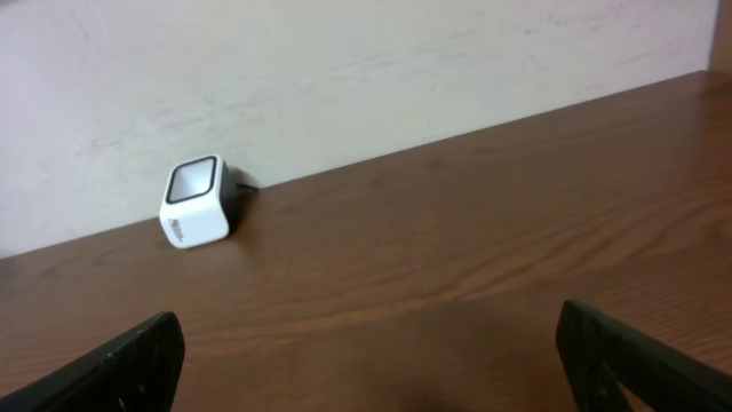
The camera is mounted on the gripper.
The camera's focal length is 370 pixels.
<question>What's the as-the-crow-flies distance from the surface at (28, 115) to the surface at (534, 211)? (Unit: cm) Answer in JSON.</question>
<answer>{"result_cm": 71.3}</answer>
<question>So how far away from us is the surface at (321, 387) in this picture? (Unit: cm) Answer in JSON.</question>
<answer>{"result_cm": 27.7}</answer>
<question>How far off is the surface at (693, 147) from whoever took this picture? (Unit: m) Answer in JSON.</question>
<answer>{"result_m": 0.412}</answer>
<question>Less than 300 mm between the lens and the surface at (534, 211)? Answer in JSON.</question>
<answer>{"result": false}</answer>
